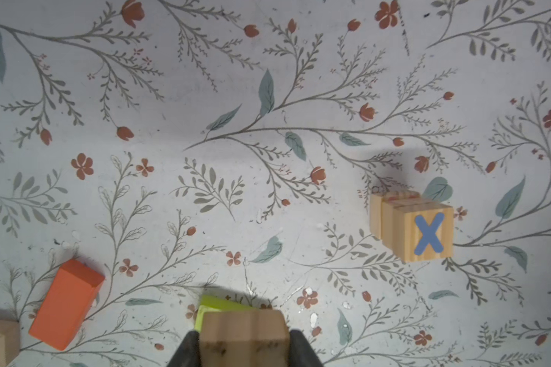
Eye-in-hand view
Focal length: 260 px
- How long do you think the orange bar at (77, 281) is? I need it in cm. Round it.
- 6 cm
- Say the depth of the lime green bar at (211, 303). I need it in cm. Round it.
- 20 cm
